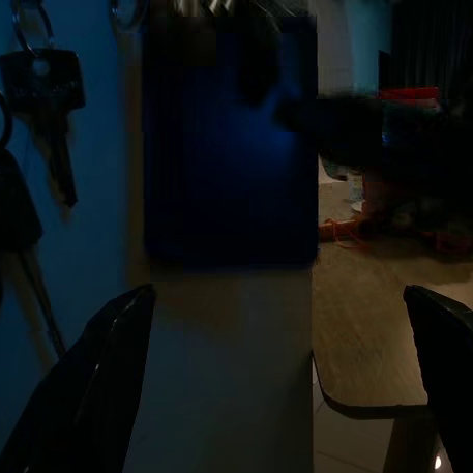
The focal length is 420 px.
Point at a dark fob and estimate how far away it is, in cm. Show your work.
Location: (43, 85)
Opposite edges: (35, 48), (70, 206)
Size in the image = sqrt((70 - 35)**2 + (206 - 48)**2) = 162 px
Actual size ~ 5.4 cm
Depth = focal length * actual size / size in the image = 420 * 5.4 / 162 = 14.0 cm
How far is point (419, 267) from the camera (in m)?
0.621
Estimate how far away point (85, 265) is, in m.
0.176
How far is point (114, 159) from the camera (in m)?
0.182
